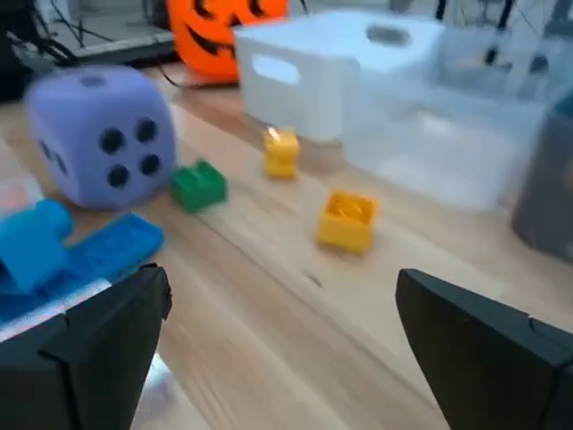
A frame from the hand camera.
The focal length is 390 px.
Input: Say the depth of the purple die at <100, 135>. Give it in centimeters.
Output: 24.8
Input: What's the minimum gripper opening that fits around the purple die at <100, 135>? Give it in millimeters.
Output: 95
